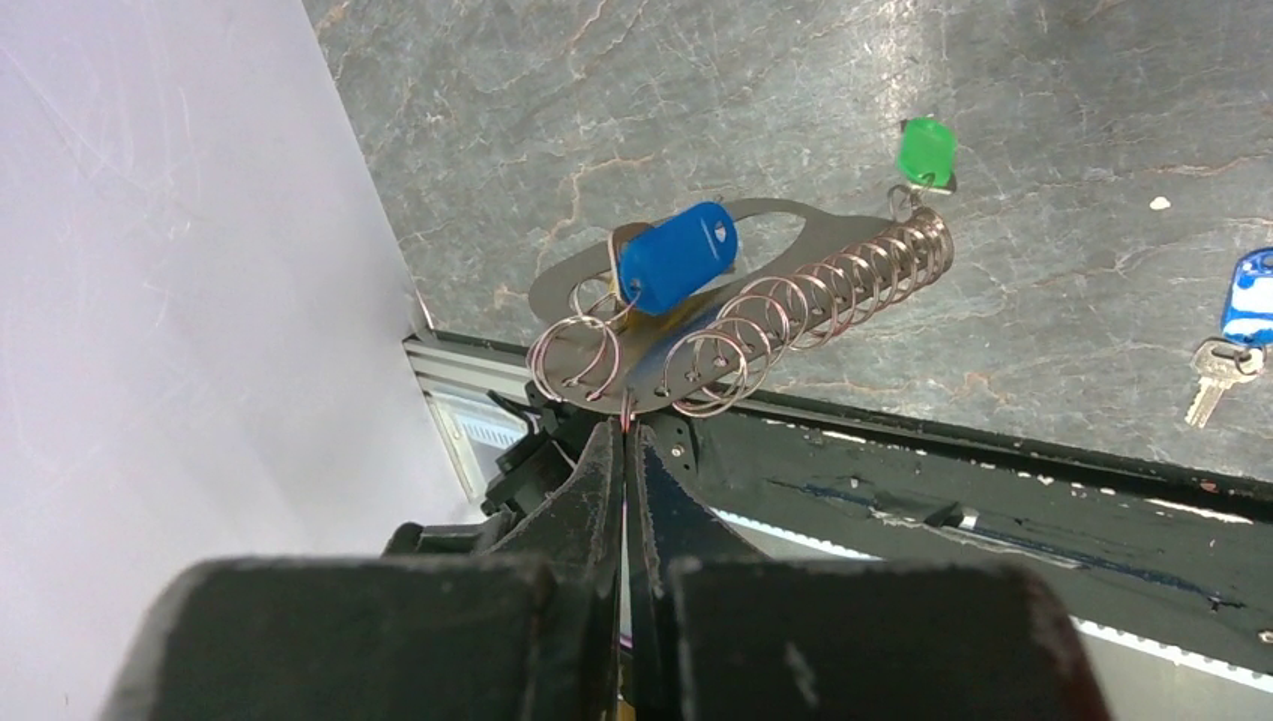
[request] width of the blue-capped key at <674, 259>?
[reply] 0.9 inches
